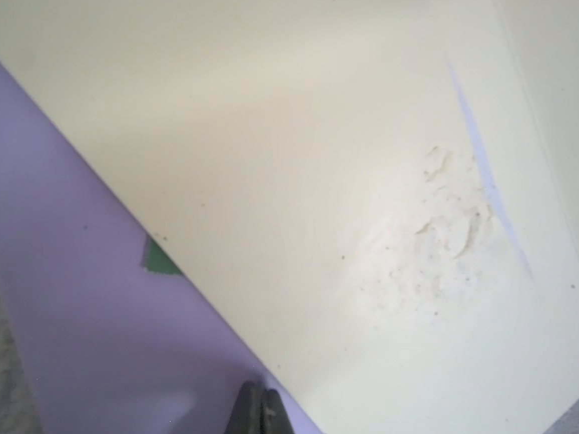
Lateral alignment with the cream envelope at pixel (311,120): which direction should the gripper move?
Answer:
right
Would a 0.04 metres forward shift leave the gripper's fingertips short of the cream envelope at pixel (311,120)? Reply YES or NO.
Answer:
NO
